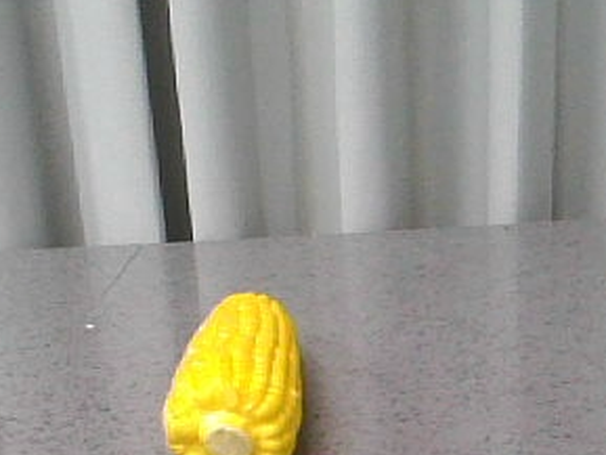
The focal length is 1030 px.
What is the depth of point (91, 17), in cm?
73.9
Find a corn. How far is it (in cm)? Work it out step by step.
Position in the image: (240, 391)
Edges: (168, 391), (305, 391)
Size in the image = 305 − 168 = 137 px
Real size ≈ 5.3 cm
Depth = focal length × real size ÷ size in the image = 1030 × 5.3 ÷ 137 = 39.8 cm
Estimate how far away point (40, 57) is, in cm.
77.5
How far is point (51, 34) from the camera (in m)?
0.763
